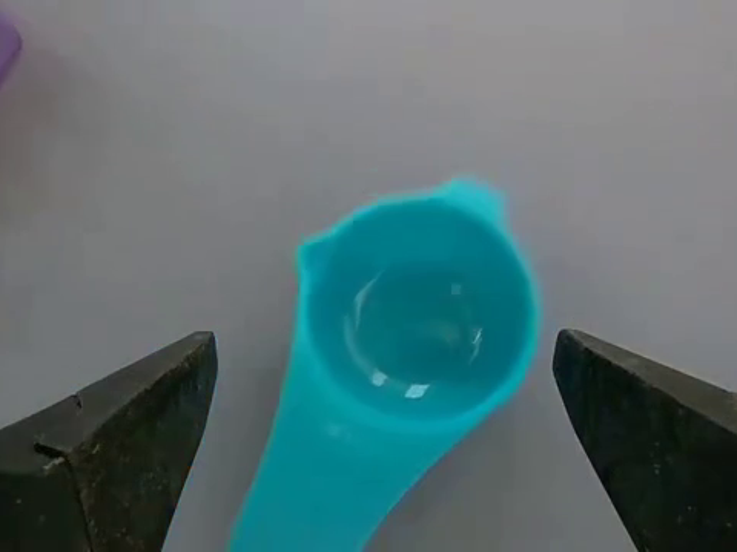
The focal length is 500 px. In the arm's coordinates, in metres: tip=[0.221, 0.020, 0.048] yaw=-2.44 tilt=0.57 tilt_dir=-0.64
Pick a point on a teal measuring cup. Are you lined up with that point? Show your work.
Teal measuring cup: at (423, 313)
Going straight down, the gripper lands at: (409, 369)
Offset right in the picture ≈ 0.005 m
Offset up in the picture ≈ 0.018 m
Picture right, in the arm's axes = (cos(yaw), sin(yaw)) = (cos(-2.44), sin(-2.44)) = (-0.764, -0.645)
Picture up, in the arm's axes = (-sin(yaw), cos(yaw)) = (0.645, -0.764)
Move = offset right × picture right + offset up × picture up = 0.005 × (-0.764, -0.645) + 0.018 × (0.645, -0.764) = (0.008, -0.017) m
New position = tip + move = (0.221, 0.020) + (0.008, -0.017) = (0.229, 0.003) m
Length of the move = √(0.008² + (-0.017)²) = 0.019 m
Lined up (within 0.02 m)? 0.019 < 0.02, so yes
